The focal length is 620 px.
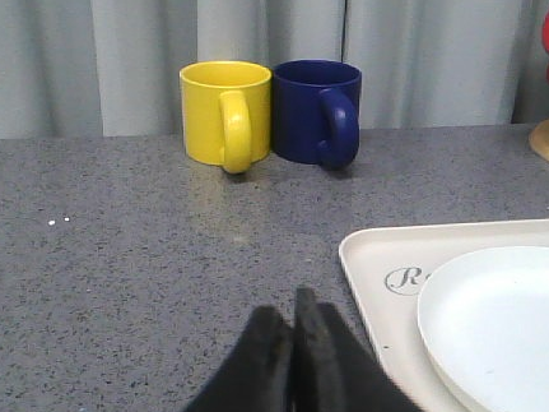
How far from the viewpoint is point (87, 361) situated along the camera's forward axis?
1.206 feet

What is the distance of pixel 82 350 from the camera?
1.235 feet

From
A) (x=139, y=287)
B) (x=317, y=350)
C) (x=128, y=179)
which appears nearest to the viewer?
(x=317, y=350)

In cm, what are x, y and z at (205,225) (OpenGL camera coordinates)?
(-5.6, -1.6, -50.9)

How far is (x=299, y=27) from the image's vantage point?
2.100 feet

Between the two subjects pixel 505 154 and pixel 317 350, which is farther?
pixel 505 154

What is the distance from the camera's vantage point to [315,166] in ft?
2.00

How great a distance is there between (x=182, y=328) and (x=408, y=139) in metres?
0.38

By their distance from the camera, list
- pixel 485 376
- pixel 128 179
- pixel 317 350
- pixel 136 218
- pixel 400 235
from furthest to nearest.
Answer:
pixel 128 179
pixel 136 218
pixel 400 235
pixel 485 376
pixel 317 350

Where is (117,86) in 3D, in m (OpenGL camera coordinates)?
(-0.162, 0.124, -0.652)

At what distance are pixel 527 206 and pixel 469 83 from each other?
0.658 feet

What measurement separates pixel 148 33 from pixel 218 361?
38.9 centimetres

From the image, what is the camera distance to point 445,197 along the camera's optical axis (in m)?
0.56

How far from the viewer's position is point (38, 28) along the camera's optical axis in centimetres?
64.1

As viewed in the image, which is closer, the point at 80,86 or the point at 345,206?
the point at 345,206

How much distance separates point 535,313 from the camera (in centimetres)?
40.4

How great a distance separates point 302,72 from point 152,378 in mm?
390

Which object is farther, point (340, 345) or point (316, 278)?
point (316, 278)

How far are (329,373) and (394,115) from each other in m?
0.64

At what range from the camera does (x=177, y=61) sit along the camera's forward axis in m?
0.67

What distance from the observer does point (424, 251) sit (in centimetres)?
47.1

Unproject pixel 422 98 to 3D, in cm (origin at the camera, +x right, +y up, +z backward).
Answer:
(16.6, 12.0, -69.8)

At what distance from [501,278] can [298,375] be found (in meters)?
0.35
